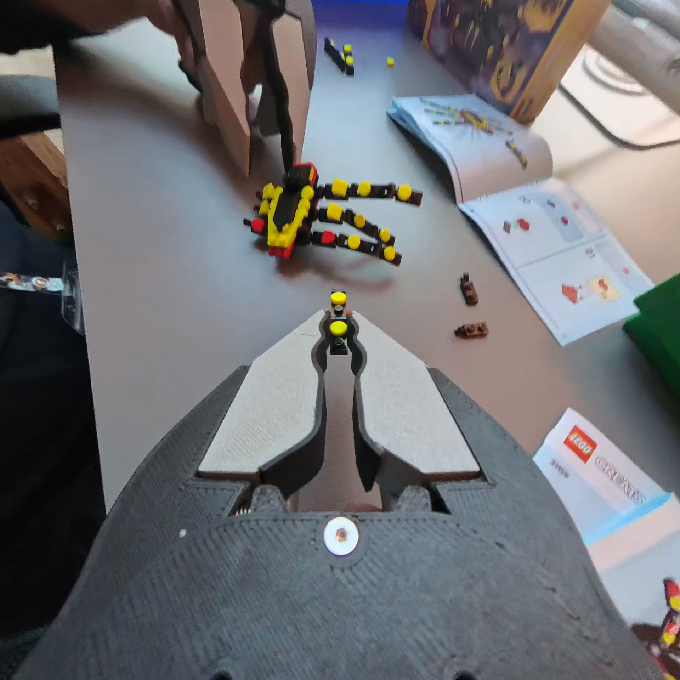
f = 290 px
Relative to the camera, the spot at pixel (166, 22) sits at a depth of 20.8 centimetres.
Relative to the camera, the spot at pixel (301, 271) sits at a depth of 19.9 centimetres.
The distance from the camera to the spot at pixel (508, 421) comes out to 16.8 centimetres.
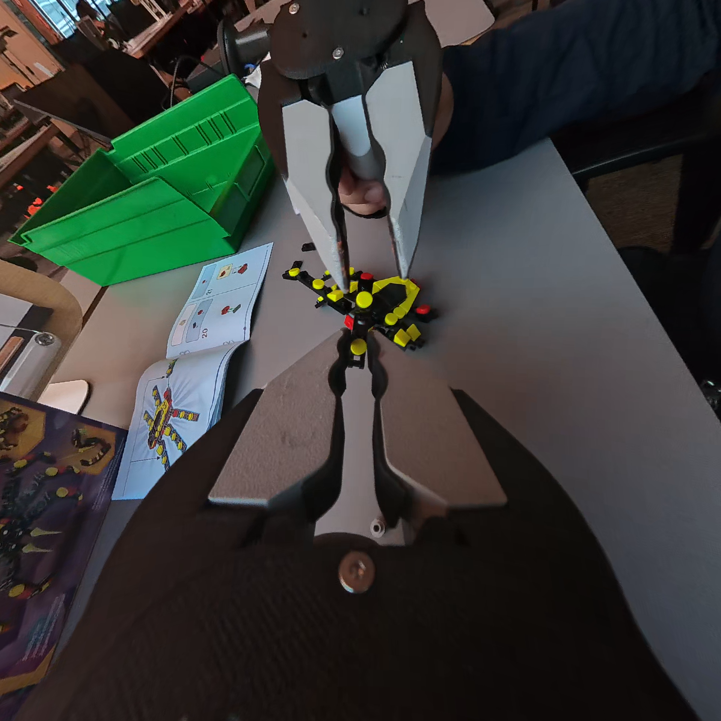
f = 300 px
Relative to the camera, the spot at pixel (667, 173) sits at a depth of 102.2 centimetres.
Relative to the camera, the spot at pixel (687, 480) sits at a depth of 12.6 centimetres.
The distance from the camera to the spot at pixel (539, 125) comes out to 25.4 centimetres.
